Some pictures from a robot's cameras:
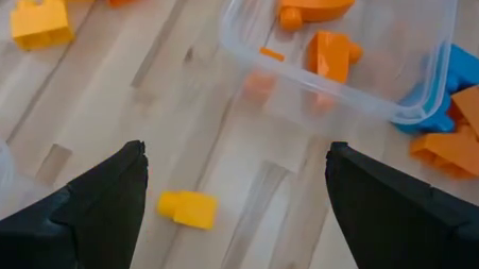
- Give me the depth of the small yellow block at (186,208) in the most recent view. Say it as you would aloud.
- Thirteen inches.
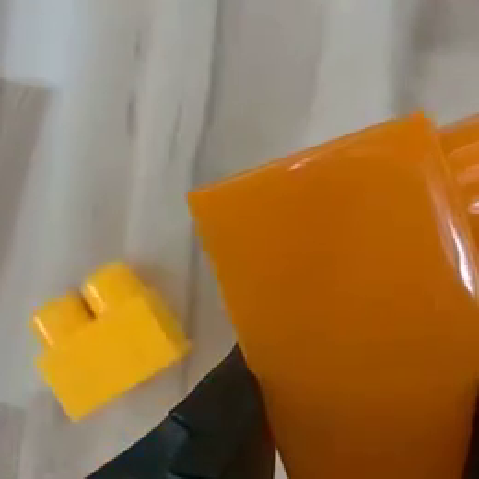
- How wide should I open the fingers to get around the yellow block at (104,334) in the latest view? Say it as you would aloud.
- Three inches.
